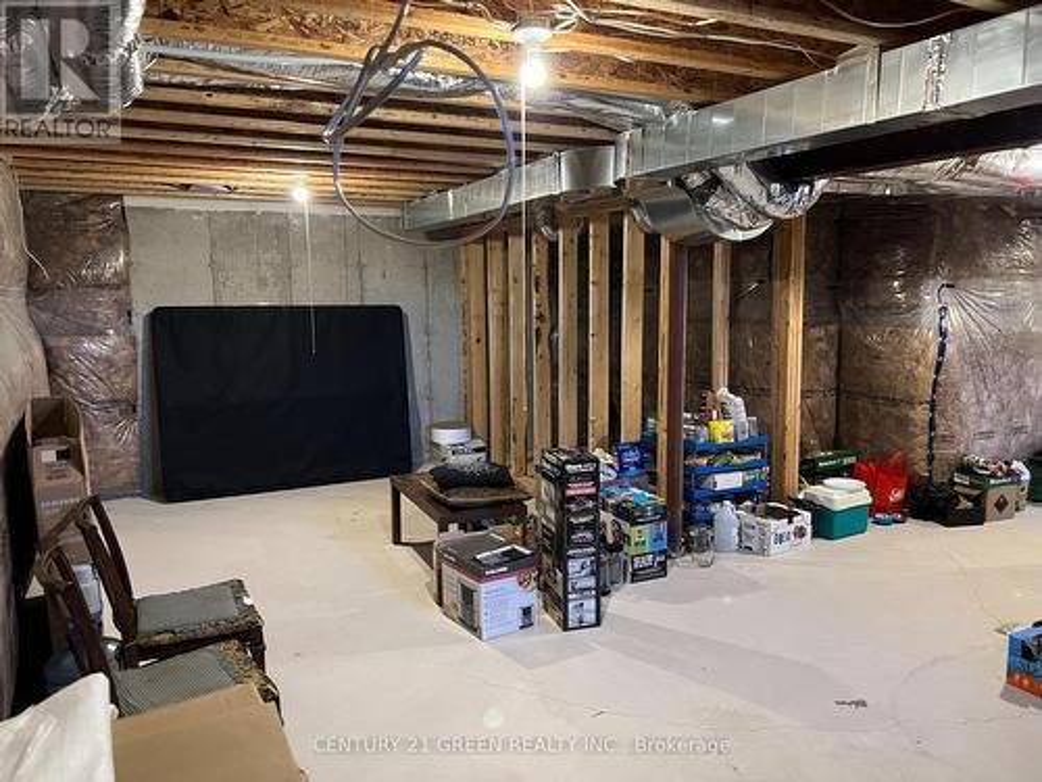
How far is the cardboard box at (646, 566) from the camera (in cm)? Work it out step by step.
Opposite edges: (629, 570), (668, 564)
Physical size ≈ 20.6 cm
Apparent size = √((668 - 629)² + (570 - 564)²) = 39 px
Focal length ≈ 750 px
Distance from the camera = focal length · physical size / apparent size = 750 · 20.6 / 39 = 396.2 cm
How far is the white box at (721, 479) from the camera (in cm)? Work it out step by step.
Opposite edges: (701, 484), (744, 478)
Physical size ≈ 25.6 cm
Apparent size = √((744 - 701)² + (484 - 478)²) = 43 px
Distance from the camera = focal length · physical size / apparent size = 750 · 25.6 / 43 = 446.5 cm
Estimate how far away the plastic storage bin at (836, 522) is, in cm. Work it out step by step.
Opposite edges: (811, 522), (868, 522)
Physical size ≈ 34.4 cm
Apparent size = 868 - 811 = 57 px
Distance from the camera = focal length · physical size / apparent size = 750 · 34.4 / 57 = 452.6 cm
